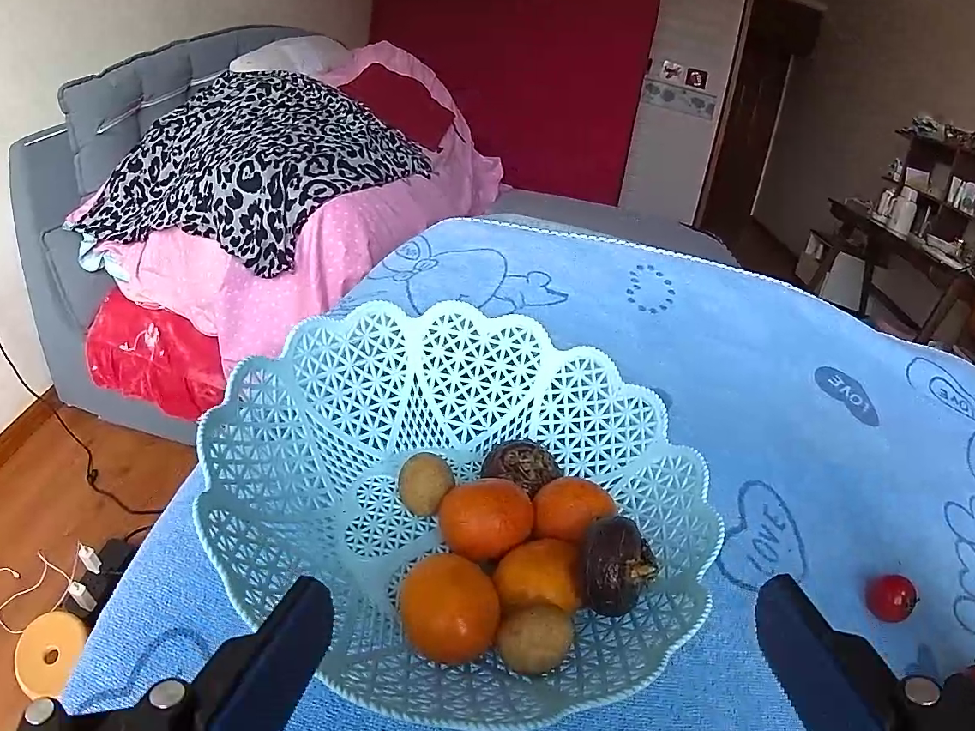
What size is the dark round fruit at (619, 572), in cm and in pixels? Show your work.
True size ~ 3.8 cm
Endpoints: (614, 515), (624, 614)
Size in the image = sqrt((624 - 614)**2 + (614 - 515)**2) = 100 px
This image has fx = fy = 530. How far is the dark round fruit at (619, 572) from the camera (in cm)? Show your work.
Depth = focal length * true size / size in the image = 530 * 3.8 / 100 = 20.1 cm
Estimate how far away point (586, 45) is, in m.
2.62
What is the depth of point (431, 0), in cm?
248.7
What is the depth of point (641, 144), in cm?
310.5
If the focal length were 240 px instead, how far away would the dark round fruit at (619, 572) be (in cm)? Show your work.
Depth = focal length * true size / size in the image = 240 * 3.8 / 100 = 9.1 cm
